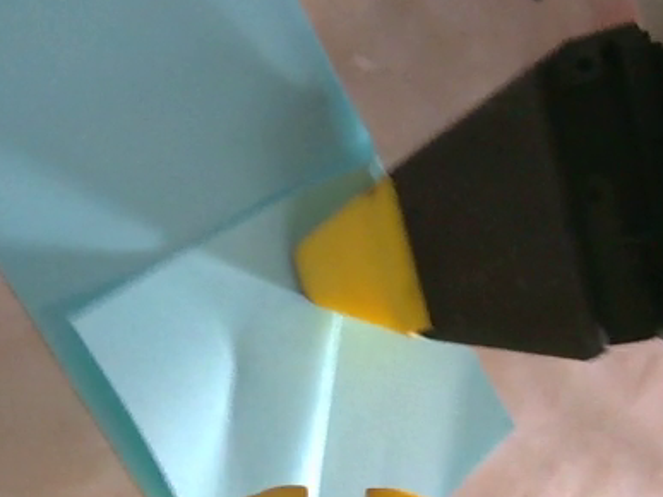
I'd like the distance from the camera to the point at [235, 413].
approximately 0.15 metres

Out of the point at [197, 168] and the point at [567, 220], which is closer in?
the point at [567, 220]

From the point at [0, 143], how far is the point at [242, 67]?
approximately 0.06 metres

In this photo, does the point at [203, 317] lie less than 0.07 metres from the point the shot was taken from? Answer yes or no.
no

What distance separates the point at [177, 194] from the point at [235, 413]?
approximately 0.05 metres

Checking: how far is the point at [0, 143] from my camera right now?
approximately 0.13 metres

